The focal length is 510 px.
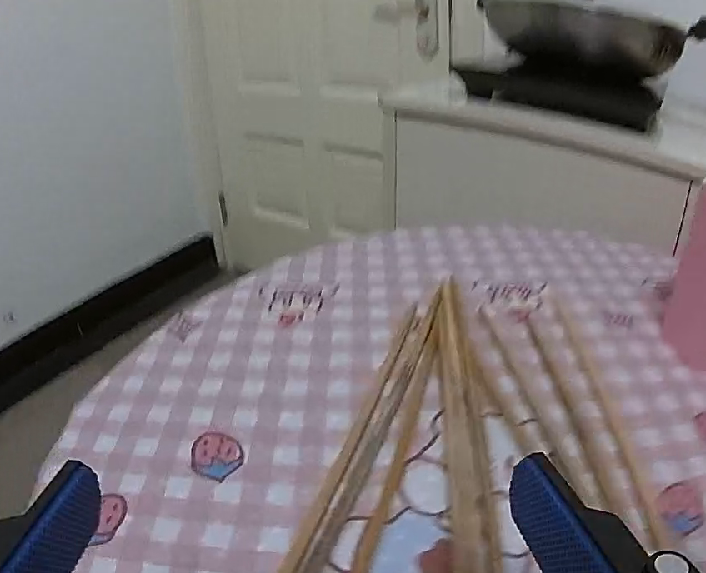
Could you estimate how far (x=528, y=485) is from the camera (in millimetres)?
103

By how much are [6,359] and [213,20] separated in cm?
119.6

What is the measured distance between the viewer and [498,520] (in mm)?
199

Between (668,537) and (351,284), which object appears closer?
(668,537)

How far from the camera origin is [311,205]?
4.914 ft

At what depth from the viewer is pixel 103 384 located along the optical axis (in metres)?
0.275

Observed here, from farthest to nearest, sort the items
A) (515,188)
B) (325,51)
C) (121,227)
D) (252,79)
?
(121,227) → (252,79) → (325,51) → (515,188)

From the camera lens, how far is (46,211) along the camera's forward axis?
50.70 inches

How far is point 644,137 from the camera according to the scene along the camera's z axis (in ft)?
1.703

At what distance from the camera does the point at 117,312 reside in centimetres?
157.0

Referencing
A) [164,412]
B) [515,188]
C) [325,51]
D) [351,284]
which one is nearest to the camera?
[164,412]

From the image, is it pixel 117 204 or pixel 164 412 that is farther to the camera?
pixel 117 204

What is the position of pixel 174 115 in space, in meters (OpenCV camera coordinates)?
(-0.573, -0.570, 1.558)

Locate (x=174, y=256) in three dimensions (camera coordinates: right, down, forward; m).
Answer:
(-0.616, -0.108, 1.716)

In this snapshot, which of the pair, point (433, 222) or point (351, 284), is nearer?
point (351, 284)

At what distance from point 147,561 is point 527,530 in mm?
157

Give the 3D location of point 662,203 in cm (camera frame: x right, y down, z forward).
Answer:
(34.2, -9.5, 49.1)

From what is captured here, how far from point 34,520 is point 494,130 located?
0.597 metres

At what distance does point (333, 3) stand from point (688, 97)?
83.8 cm

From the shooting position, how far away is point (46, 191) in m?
1.269

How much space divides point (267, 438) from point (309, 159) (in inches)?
49.55

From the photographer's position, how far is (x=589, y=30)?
547 mm

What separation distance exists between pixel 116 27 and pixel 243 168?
24.30 inches
